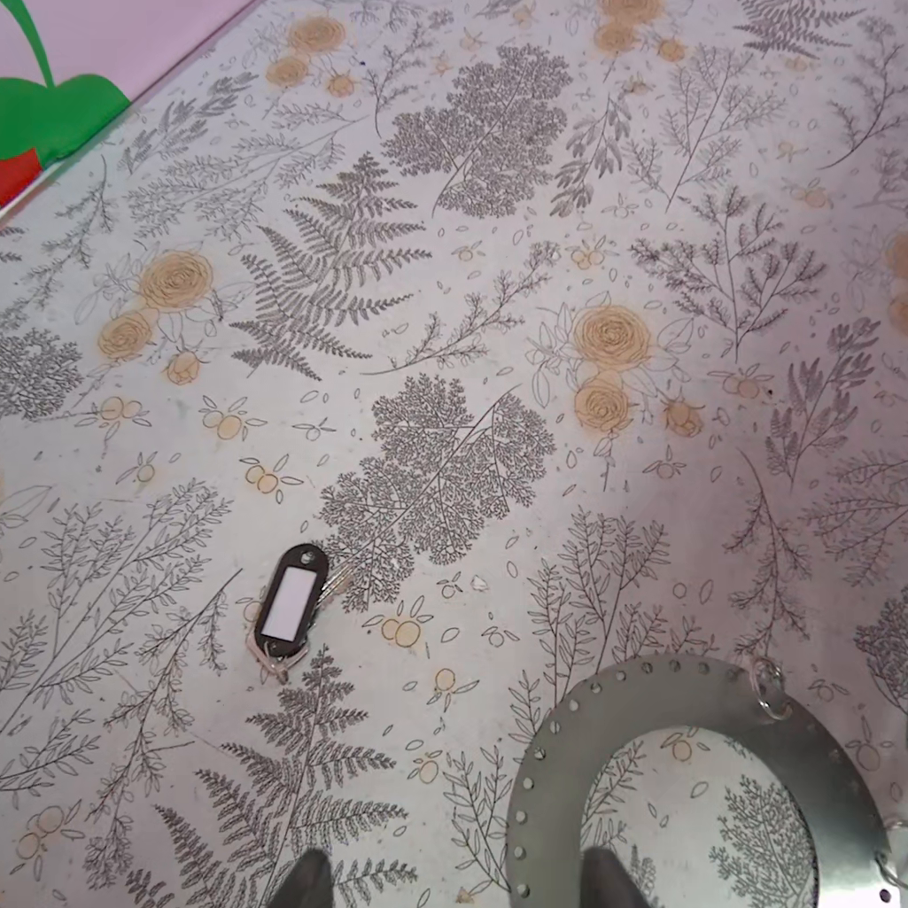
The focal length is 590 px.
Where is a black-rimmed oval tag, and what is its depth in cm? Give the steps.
Position in the image: (300, 573)
Edge pixels: (271, 658), (310, 544)
Size in the image = √((310 − 271)² + (658 − 544)²) = 120 px
Physical size ≈ 4.9 cm
Distance from the camera = focal length × physical size / size in the image = 590 × 4.9 / 120 = 24.1 cm
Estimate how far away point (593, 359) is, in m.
0.304
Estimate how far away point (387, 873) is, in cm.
21.9
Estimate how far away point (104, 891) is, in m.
0.218
